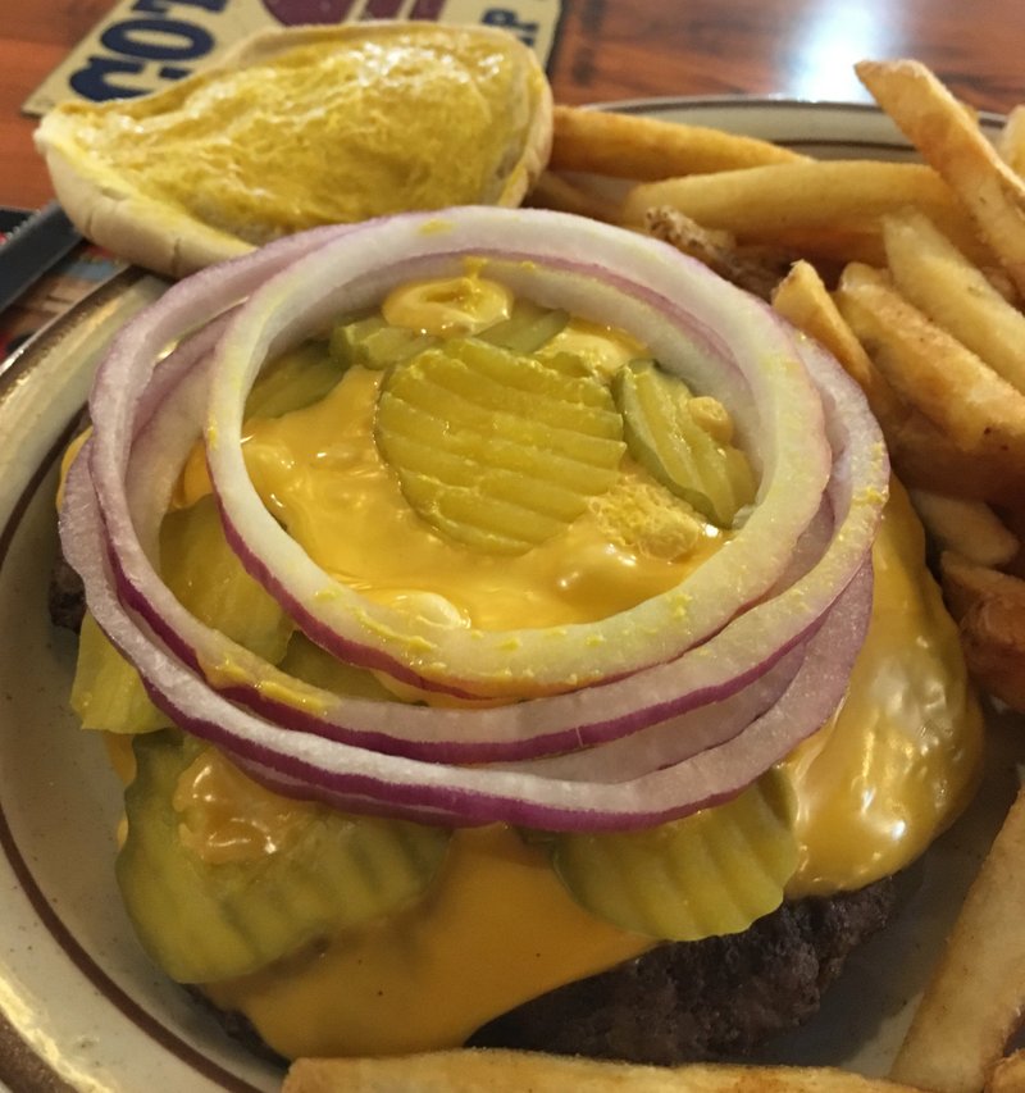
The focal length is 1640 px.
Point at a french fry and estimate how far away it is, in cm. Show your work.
Pixel: (805, 201)
Opposite edges: (625, 201), (956, 201)
Apparent span = 956 - 625 = 331 px
Real span ≈ 5.2 cm
Distance from the camera = focal length * real span / apparent span = 1640 * 5.2 / 331 = 25.8 cm
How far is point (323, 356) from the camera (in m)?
0.230
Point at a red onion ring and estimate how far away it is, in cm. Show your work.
Pixel: (523, 729)
Opposite edges: (68, 492), (862, 569)
Apparent span = sqrt((862 - 68)^2 + (569 - 492)^2) = 798 px
Real span ≈ 9.8 cm
Distance from the camera = focal length * real span / apparent span = 1640 * 9.8 / 798 = 20.1 cm
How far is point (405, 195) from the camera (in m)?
0.298
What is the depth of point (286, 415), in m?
0.220
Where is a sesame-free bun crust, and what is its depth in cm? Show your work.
Pixel: (290, 133)
Opposite edges: (55, 187), (547, 99)
Apparent span = sqrt((547 - 55)^2 + (187 - 99)^2) = 500 px
Real span ≈ 9.0 cm
Distance from the camera = focal length * real span / apparent span = 1640 * 9.0 / 500 = 29.5 cm
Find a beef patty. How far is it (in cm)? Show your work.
Pixel: (704, 987)
Opposite edges: (473, 1044), (884, 921)
Apparent span = sqrt((884 - 473)^2 + (1044 - 921)^2) = 429 px
Real span ≈ 5.2 cm
Distance from the camera = focal length * real span / apparent span = 1640 * 5.2 / 429 = 19.9 cm
